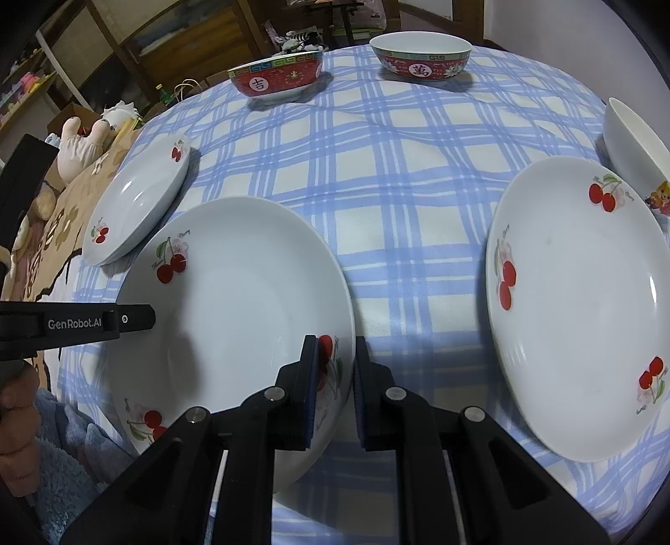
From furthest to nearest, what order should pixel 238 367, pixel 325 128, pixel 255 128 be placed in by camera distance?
pixel 255 128 → pixel 325 128 → pixel 238 367

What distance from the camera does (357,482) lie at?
0.098 meters

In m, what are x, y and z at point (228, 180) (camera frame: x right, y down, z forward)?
(-0.092, -0.085, 0.201)

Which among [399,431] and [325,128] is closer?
[399,431]

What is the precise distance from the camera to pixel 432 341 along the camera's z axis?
0.121 m

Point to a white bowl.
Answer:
[637, 143]

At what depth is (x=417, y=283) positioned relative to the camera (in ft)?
0.440

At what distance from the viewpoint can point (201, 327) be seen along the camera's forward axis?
156 millimetres

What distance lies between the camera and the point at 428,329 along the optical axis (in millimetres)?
124

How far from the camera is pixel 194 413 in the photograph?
2.54 inches

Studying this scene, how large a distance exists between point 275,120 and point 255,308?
0.188 metres

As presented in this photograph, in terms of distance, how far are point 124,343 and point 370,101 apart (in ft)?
0.976

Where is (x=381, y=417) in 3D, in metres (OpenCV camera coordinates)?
(0.014, 0.043, 0.070)

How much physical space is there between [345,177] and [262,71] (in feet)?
0.509

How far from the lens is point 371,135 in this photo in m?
0.176

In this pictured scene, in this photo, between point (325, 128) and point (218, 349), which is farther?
point (325, 128)

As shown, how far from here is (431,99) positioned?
183 millimetres

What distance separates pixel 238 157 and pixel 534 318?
0.260 meters
